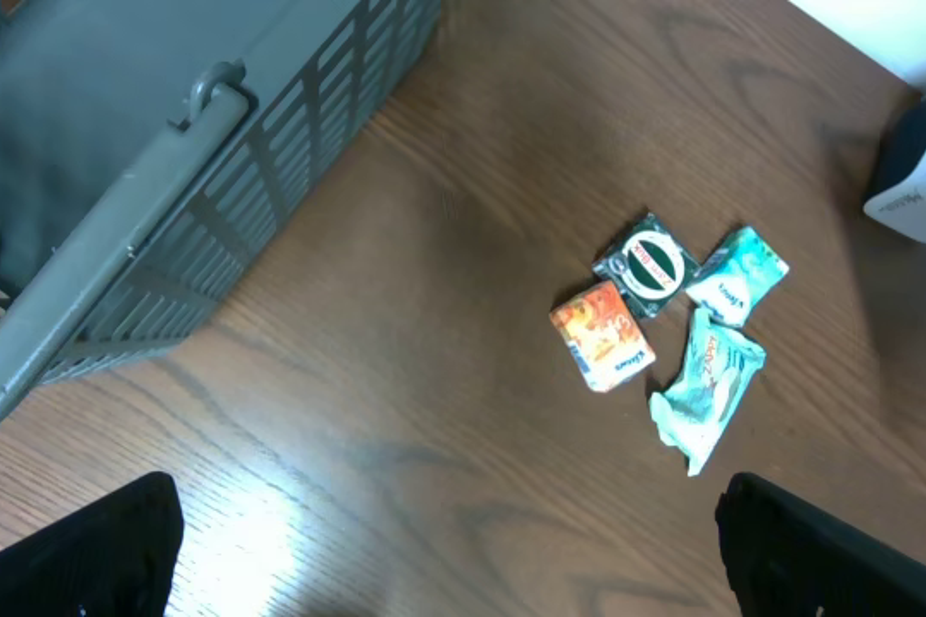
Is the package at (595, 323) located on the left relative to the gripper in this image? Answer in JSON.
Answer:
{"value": false}
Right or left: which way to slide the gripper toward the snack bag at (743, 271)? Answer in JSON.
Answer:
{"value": "right"}
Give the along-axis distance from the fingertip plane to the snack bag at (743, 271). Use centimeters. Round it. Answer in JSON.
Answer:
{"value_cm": 35}
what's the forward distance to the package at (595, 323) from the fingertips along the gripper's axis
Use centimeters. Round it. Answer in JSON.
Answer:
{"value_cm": 31}
